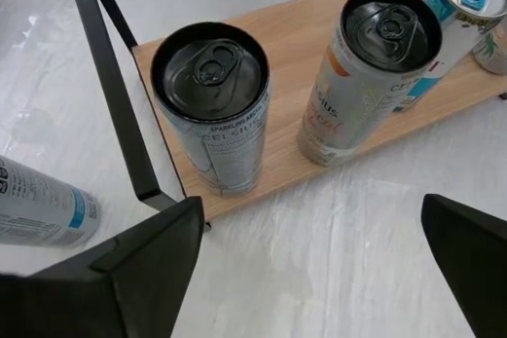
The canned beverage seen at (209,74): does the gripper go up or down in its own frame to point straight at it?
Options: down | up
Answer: up
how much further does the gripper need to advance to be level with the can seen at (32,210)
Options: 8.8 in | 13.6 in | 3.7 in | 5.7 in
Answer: 3.7 in
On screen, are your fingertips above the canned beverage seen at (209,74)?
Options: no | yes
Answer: no
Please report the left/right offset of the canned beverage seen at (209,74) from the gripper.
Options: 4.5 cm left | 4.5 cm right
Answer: 4.5 cm left
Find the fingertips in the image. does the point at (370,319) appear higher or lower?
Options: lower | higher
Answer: lower
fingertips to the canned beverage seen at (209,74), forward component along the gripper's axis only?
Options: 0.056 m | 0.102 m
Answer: 0.056 m
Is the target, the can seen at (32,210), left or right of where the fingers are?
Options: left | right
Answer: left
